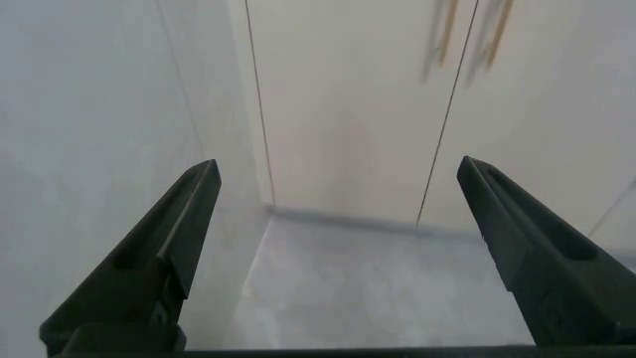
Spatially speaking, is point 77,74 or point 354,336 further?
point 354,336

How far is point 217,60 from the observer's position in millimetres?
581

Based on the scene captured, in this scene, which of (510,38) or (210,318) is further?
(210,318)

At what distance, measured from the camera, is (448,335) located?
74.9cm

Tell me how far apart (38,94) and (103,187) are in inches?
4.85

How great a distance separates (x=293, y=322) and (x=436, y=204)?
457 mm

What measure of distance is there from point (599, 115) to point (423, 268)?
20.39 inches

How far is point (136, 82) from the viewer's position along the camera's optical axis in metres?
0.42

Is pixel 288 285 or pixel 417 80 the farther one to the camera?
pixel 288 285

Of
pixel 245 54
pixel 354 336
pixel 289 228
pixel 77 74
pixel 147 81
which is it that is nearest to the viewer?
pixel 77 74

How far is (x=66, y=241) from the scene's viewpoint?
0.34 m

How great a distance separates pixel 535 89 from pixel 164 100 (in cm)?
63.8

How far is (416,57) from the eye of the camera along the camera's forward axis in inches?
23.09

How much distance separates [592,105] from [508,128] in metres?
0.14

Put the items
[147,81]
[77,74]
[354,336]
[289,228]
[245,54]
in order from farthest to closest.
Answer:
[289,228] → [354,336] → [245,54] → [147,81] → [77,74]

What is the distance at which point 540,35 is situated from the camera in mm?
531

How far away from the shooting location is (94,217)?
1.243 ft

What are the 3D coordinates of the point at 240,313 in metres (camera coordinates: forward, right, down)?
(0.790, -0.183, 0.325)

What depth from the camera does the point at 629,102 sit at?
577 mm

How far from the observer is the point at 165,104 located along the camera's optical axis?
0.47 m

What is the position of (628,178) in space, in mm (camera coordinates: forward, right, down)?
(672, 662, -5)

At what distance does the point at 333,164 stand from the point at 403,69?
0.27 meters

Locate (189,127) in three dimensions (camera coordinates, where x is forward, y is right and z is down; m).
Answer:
(0.533, -0.208, -0.088)
